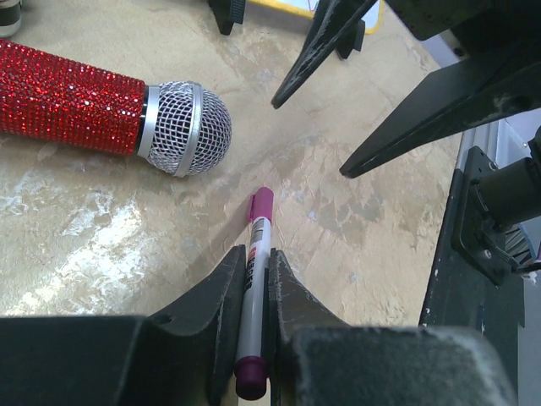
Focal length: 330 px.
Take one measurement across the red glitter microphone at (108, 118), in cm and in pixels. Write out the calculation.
True size ~ 3.7 cm
Opposite edges: (101, 151), (118, 74)
Size in the image = sqrt((118 - 101)**2 + (151 - 74)**2) = 79 px
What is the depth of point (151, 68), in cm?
21.9
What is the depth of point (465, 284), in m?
0.307
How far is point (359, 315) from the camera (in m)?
0.230
